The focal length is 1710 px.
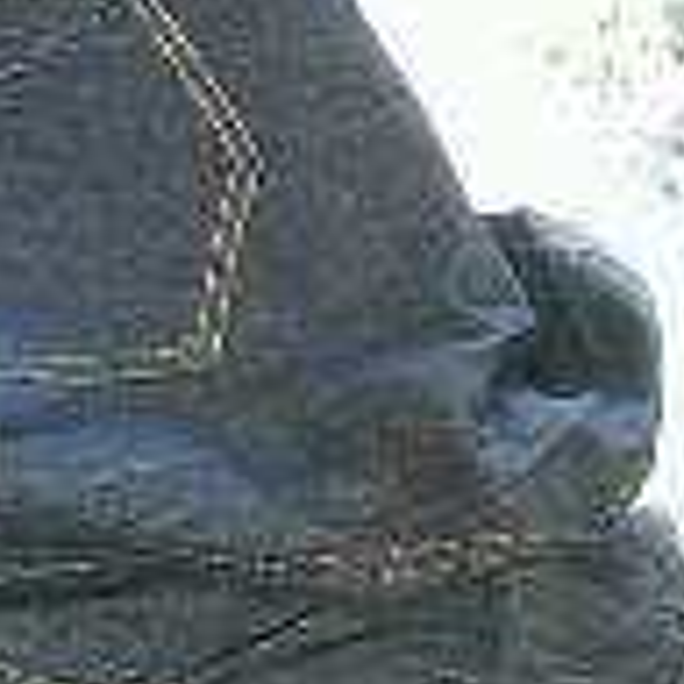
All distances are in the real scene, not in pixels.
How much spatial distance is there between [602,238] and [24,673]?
257 mm

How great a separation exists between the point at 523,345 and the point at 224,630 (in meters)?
0.128

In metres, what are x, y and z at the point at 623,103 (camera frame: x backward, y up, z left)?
(-0.602, 0.083, -0.098)

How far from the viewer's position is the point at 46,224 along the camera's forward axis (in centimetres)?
44.8

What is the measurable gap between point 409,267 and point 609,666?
128 mm

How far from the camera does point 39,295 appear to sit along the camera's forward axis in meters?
0.440

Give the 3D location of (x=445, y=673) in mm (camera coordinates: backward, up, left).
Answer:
(-467, -91, -28)

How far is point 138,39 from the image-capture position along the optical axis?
18.78 inches

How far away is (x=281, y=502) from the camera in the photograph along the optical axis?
458mm

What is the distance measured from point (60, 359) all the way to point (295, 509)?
75 millimetres

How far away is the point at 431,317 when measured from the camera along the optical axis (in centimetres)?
49.4

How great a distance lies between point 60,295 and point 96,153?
0.142ft

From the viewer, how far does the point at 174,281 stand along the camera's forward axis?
1.519 ft

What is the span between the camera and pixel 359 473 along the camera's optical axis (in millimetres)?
472

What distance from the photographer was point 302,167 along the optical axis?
492 mm

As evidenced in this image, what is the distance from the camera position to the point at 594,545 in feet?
1.592

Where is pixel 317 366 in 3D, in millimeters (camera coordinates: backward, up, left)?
(-476, -7, 7)

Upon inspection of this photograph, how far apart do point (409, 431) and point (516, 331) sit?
50 millimetres
